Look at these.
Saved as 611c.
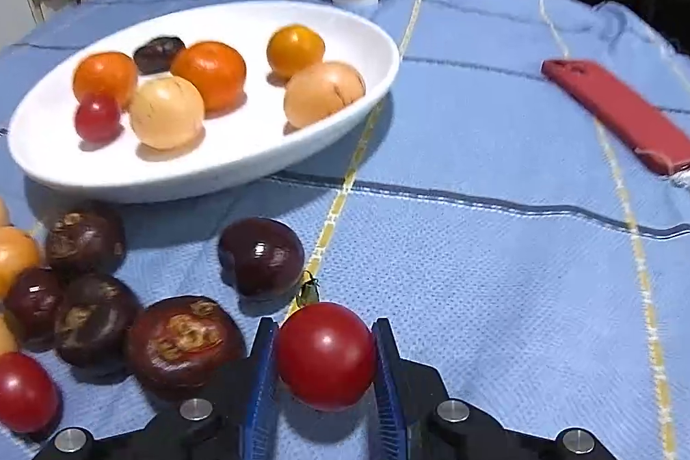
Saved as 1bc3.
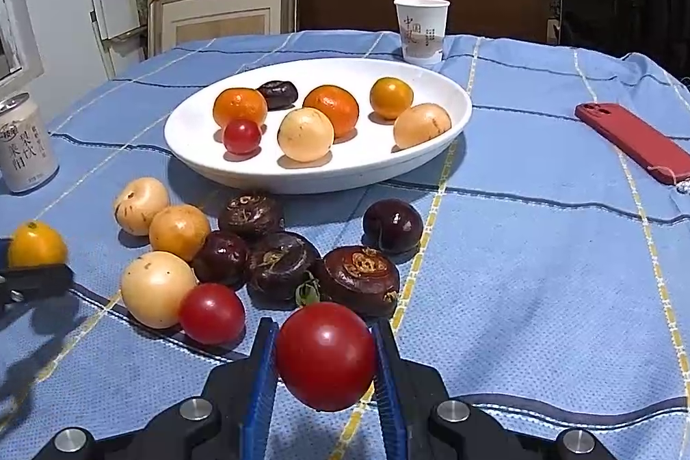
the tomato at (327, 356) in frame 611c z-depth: 0.11 metres.
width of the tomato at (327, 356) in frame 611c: 0.03 metres.
